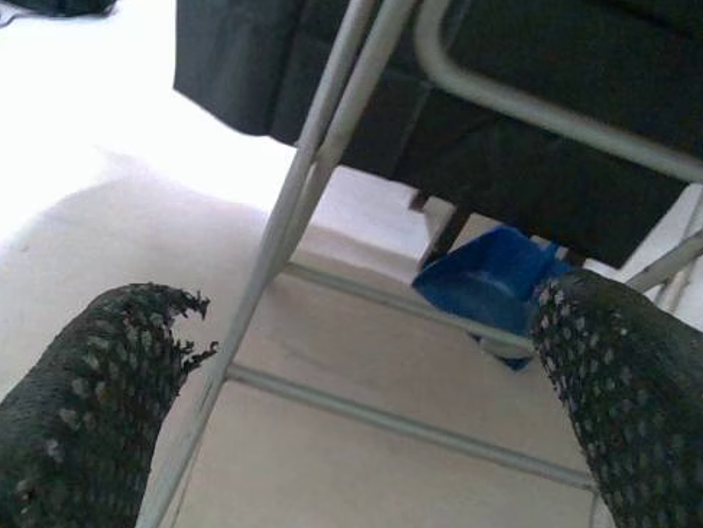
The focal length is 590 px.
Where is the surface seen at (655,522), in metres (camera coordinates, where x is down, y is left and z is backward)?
(0.032, -0.037, -0.073)

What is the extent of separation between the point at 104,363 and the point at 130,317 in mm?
11

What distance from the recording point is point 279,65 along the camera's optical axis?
3.378ft

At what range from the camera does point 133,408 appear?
0.248 ft

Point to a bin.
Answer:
(488, 274)

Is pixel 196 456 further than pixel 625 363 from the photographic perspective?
Yes

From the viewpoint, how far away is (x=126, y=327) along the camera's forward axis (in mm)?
79

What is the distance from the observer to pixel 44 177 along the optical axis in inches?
39.99

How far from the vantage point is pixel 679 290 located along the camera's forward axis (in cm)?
71.0

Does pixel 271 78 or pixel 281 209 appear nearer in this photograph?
pixel 281 209

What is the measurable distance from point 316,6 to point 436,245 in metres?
0.558

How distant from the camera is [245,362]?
84.1 cm

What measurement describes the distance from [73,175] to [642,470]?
1.137 m

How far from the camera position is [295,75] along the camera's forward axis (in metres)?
1.032

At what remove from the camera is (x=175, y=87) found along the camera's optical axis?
3.750ft

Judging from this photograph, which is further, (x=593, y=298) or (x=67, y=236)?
(x=67, y=236)

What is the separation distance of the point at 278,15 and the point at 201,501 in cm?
75.5

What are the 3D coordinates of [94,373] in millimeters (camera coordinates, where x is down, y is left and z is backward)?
(14, 32, -70)
